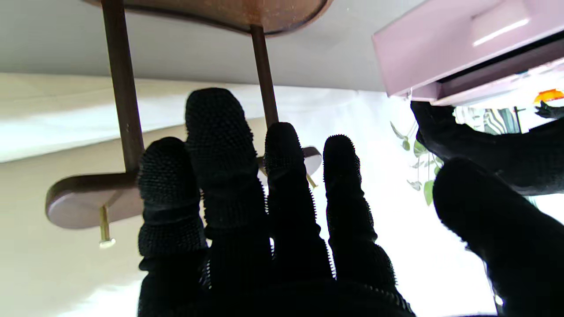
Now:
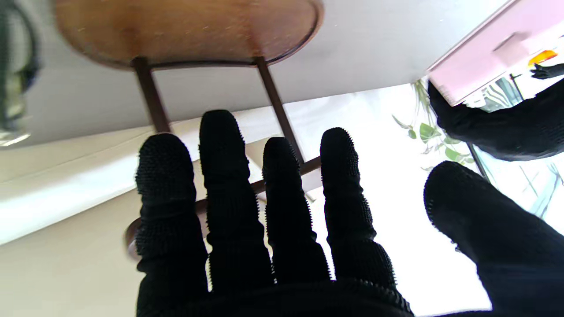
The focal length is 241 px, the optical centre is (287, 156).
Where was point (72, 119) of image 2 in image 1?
[34, 52]
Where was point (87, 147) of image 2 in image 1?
[51, 87]
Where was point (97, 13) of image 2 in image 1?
out of view
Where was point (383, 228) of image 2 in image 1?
hidden
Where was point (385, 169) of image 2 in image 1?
[370, 175]
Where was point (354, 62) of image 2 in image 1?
[362, 57]
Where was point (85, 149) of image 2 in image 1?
[48, 89]
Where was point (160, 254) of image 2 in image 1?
on the gripper
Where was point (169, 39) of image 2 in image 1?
out of view
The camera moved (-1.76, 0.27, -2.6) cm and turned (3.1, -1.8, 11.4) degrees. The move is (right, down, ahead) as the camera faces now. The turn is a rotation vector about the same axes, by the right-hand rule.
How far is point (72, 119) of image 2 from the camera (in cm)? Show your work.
In image 1: (34, 52)
Lens distortion: too large to triangulate
Depth ≈ 30.0 cm
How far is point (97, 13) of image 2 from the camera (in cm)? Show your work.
In image 1: out of view, so can't triangulate
Depth ≈ 16.5 cm
